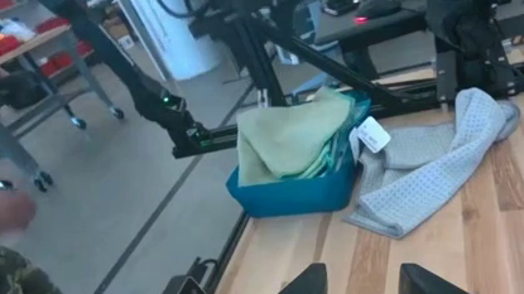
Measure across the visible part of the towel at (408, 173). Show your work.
Real size ≈ 26.9 cm
Edges: (350, 222), (496, 102)
Size in pixels = √((496 − 350)² + (222 − 102)²) = 189 px
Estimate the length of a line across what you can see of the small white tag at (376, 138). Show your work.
Real size ≈ 4.8 cm
Edges: (362, 124), (384, 146)
Size in pixels = √((384 − 362)² + (146 − 124)²) = 31 px
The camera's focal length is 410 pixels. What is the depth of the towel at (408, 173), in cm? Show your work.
Distance from the camera = focal length × real size ÷ size in pixels = 410 × 26.9 ÷ 189 = 58.4 cm
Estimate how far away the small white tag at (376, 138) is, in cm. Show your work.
Distance from the camera = focal length × real size ÷ size in pixels = 410 × 4.8 ÷ 31 = 63.5 cm
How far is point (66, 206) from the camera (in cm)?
311.4
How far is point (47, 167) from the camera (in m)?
3.897
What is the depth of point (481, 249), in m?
0.457
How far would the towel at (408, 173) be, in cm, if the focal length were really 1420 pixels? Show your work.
Distance from the camera = focal length × real size ÷ size in pixels = 1420 × 26.9 ÷ 189 = 202.1 cm
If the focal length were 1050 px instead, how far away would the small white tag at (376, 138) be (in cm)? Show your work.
Distance from the camera = focal length × real size ÷ size in pixels = 1050 × 4.8 ÷ 31 = 162.6 cm
